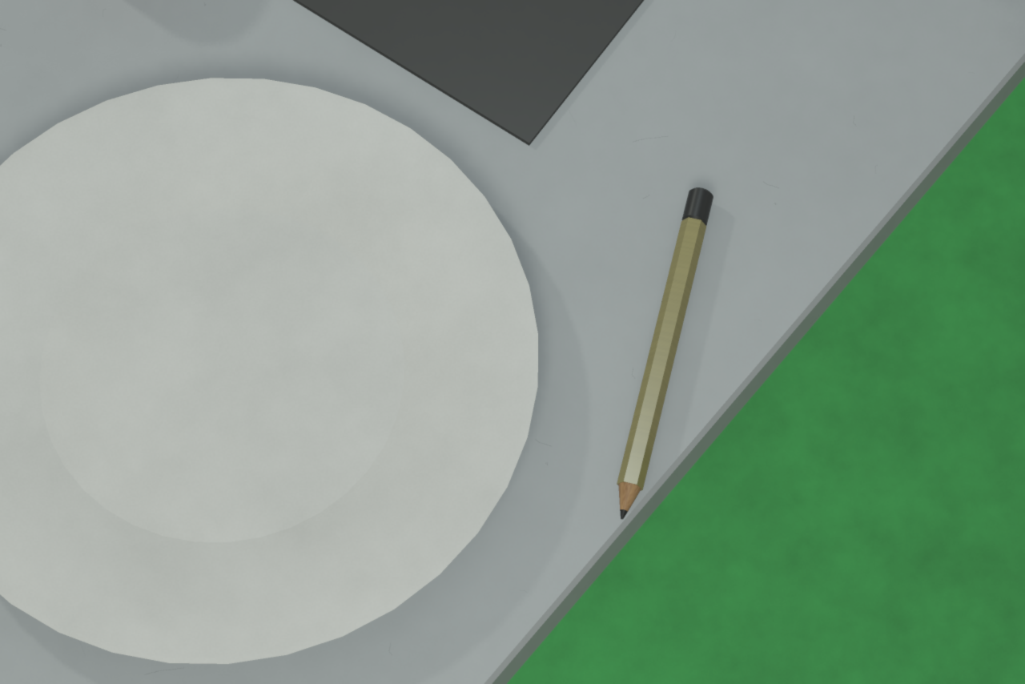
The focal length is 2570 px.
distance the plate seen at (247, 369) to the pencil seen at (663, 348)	16.8 cm
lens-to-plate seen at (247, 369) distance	103.9 cm
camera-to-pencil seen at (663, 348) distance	103.7 cm
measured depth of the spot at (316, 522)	101.1 cm
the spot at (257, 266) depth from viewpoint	105.8 cm
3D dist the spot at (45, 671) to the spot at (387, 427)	16.4 cm
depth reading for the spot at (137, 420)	103.0 cm
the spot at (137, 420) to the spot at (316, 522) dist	8.5 cm
